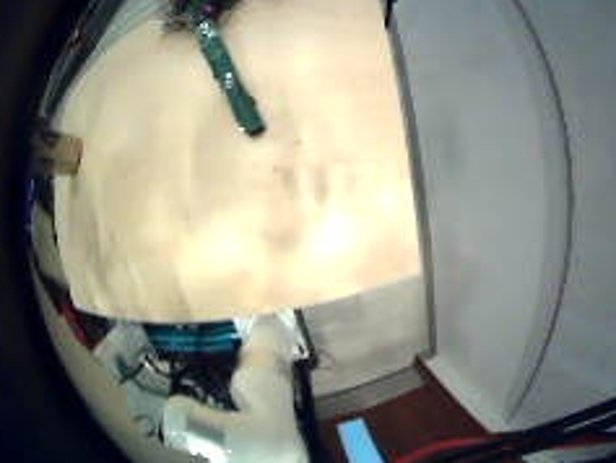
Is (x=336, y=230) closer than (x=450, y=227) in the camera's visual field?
Yes

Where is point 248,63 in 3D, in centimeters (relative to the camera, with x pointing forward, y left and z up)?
(30.6, 14.5, 31.0)

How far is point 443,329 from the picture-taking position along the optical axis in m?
1.130

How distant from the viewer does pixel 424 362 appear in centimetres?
128.9

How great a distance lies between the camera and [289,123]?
327mm

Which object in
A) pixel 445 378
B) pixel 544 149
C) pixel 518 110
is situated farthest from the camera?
pixel 445 378

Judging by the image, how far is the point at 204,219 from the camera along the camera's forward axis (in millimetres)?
356

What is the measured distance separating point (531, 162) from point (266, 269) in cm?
81.5

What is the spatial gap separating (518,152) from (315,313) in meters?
1.380

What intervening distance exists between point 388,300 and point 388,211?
113.2 cm

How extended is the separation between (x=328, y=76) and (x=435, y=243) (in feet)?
3.522

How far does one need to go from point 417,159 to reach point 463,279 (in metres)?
0.747

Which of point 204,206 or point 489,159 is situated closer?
point 204,206

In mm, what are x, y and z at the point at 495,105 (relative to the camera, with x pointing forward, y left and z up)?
(376, -628, 448)

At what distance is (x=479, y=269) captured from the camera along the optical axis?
0.676m

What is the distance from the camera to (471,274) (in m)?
0.736

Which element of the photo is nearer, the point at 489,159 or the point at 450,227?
the point at 489,159

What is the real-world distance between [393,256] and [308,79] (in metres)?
0.393

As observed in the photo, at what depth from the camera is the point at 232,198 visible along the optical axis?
35.0 centimetres

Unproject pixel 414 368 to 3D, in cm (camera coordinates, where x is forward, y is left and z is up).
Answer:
(137.9, -82.4, -126.5)

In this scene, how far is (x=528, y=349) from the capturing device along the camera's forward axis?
1.319ft

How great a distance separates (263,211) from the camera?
355 mm

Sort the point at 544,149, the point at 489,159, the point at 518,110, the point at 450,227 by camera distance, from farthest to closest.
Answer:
the point at 450,227 > the point at 489,159 > the point at 518,110 > the point at 544,149
